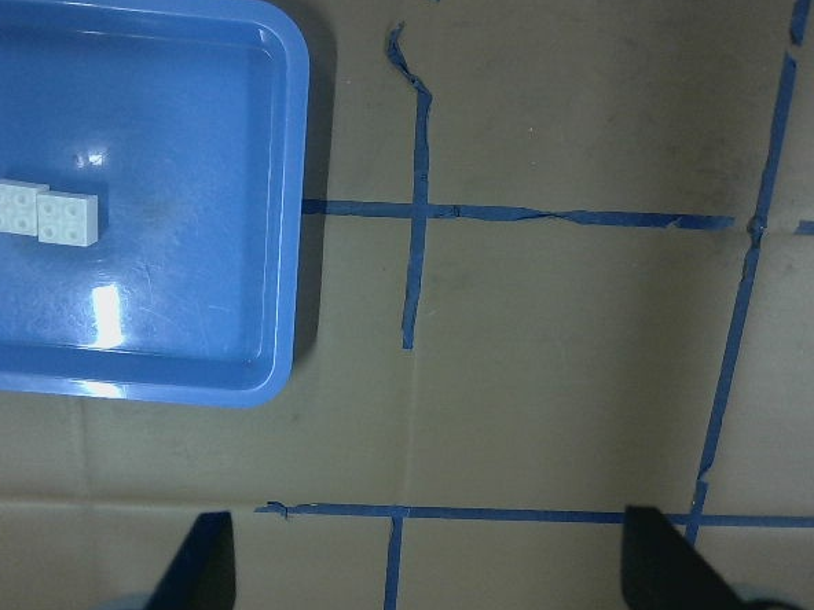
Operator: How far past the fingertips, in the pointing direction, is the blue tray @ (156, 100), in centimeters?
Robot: Around 27.0 centimeters.
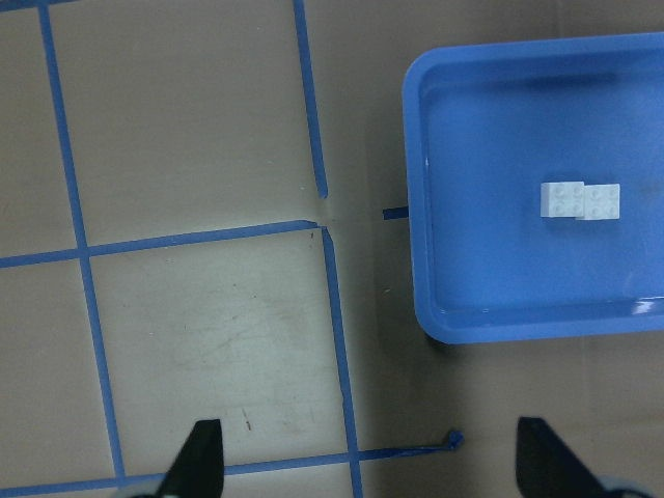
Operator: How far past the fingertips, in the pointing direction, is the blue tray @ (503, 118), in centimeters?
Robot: Around 31.1 centimeters.
